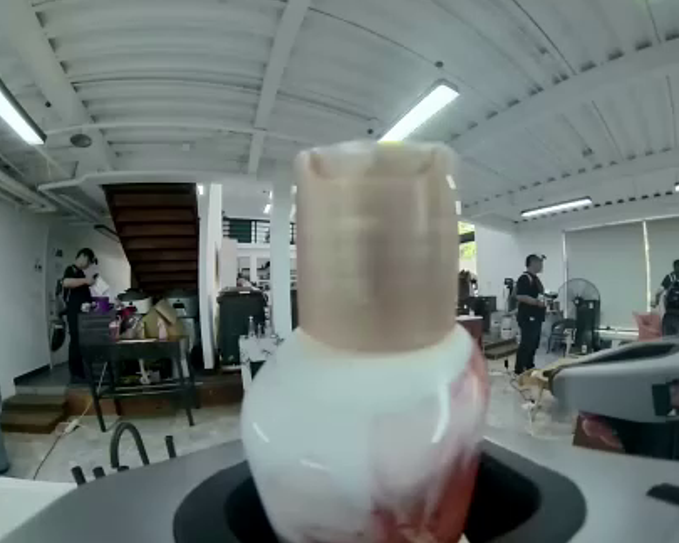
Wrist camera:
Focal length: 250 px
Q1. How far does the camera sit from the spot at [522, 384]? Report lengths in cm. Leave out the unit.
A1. 195.0

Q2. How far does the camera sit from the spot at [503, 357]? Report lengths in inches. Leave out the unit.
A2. 155.8

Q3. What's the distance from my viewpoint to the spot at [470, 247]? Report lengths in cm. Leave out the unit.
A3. 621.1

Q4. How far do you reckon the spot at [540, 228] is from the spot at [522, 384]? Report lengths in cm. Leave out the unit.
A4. 485.0

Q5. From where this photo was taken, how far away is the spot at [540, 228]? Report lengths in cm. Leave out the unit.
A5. 499.9

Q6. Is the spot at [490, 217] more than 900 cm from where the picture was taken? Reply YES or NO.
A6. NO

